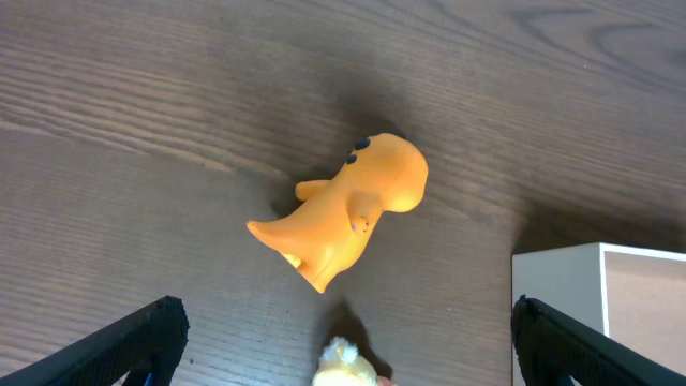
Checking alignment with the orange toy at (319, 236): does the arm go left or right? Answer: From what I can see, left.
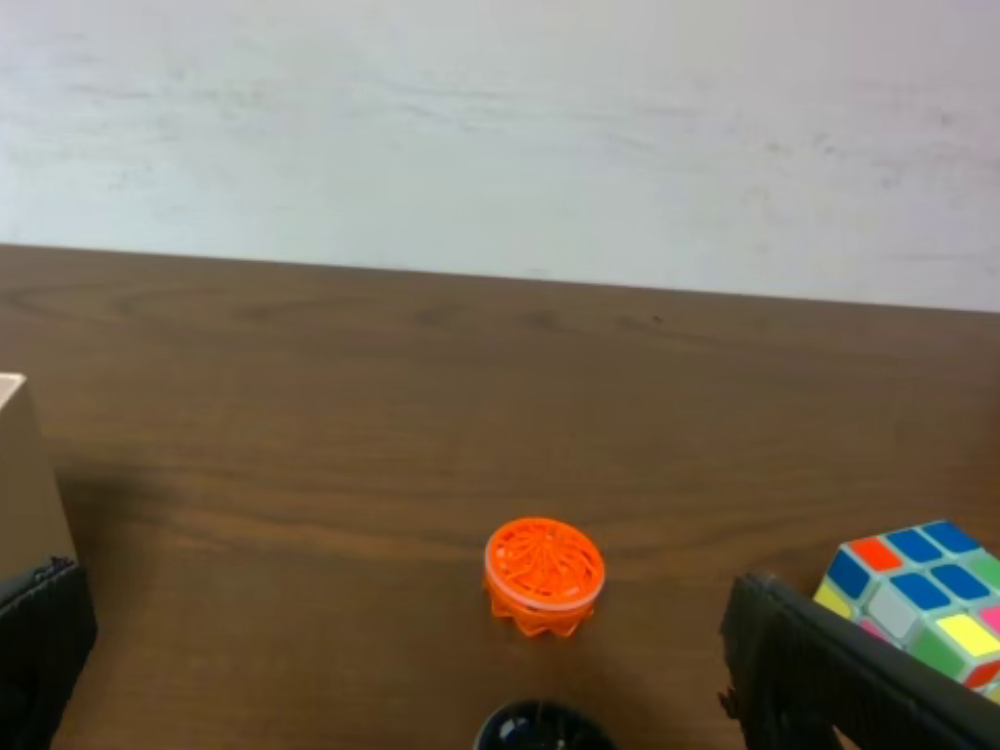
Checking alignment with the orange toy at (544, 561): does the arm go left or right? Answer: From what I can see, right.
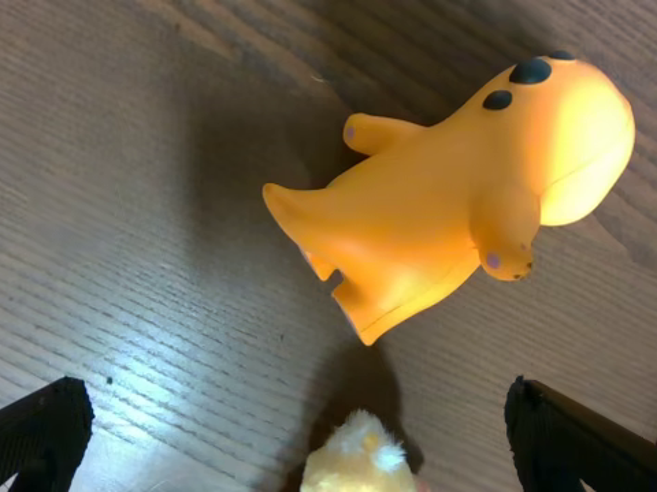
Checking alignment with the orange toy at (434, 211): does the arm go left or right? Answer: From what I can see, right.
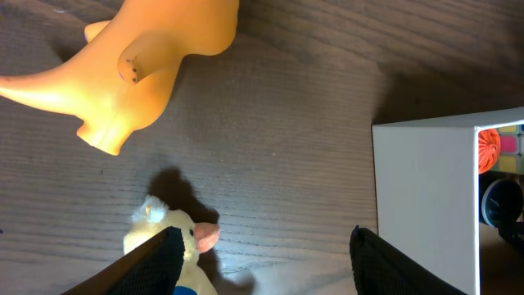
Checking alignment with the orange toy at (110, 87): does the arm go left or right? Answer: From what I can see, left.
